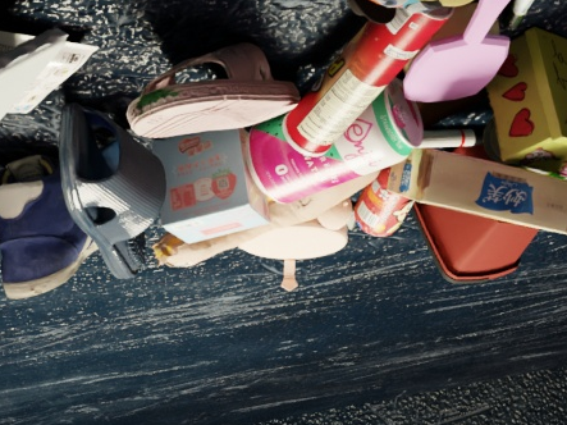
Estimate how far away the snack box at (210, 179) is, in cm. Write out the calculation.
Edges: (201, 133), (216, 237)
True size across the view ≈ 10.8 cm
Apparent size = sqrt((216 - 201)^2 + (237 - 133)^2) = 105 px
Focal length ≈ 1170 px
Depth = focal length * true size / apparent size = 1170 * 10.8 / 105 = 120.3 cm
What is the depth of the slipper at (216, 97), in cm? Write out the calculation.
Edges: (136, 135), (292, 83)
True size across the view ≈ 14.5 cm
Apparent size = sqrt((292 - 136)^2 + (135 - 83)^2) = 164 px
Depth = focal length * true size / apparent size = 1170 * 14.5 / 164 = 103.4 cm
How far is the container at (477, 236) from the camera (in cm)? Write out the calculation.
Edges: (445, 153), (518, 262)
True size across the view ≈ 16.0 cm
Apparent size = sqrt((518 - 445)^2 + (262 - 153)^2) = 131 px
Depth = focal length * true size / apparent size = 1170 * 16.0 / 131 = 142.9 cm
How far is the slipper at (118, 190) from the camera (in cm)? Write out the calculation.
Edges: (114, 121), (114, 275)
True size across the view ≈ 14.7 cm
Apparent size = 275 - 121 = 154 px
Depth = focal length * true size / apparent size = 1170 * 14.7 / 154 = 111.7 cm
